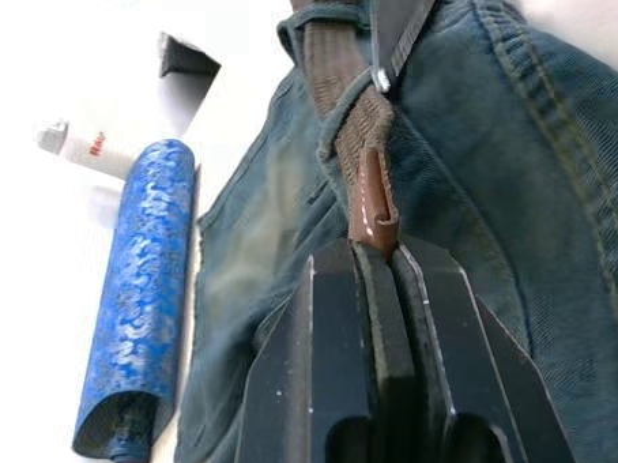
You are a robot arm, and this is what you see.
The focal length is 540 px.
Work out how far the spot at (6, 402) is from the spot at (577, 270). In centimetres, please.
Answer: 64.6
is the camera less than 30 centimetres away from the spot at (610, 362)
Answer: Yes.
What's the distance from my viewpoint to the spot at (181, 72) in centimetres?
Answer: 95.9
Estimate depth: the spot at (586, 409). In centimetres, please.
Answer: 13.5
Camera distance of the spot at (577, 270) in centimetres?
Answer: 15.3
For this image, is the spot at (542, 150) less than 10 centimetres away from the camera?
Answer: No.
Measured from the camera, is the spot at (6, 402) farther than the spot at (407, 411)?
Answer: Yes.
